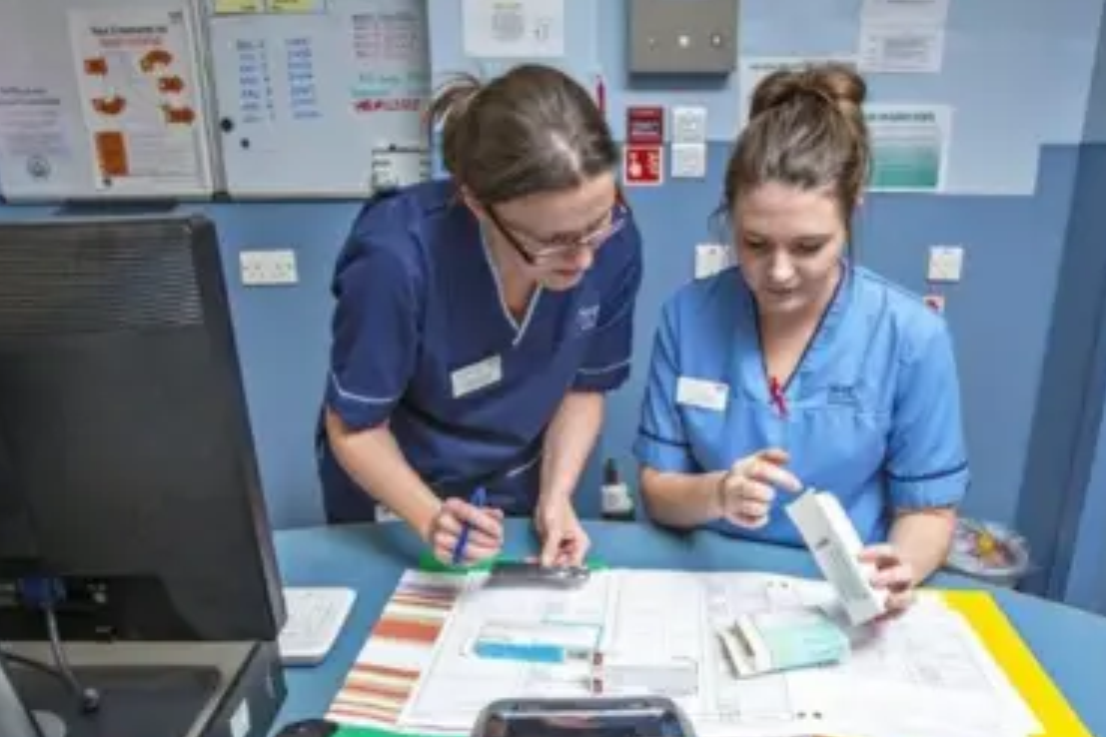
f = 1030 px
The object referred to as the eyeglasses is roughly 12.3 centimetres long.
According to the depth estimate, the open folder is 99.9 centimetres from the camera.
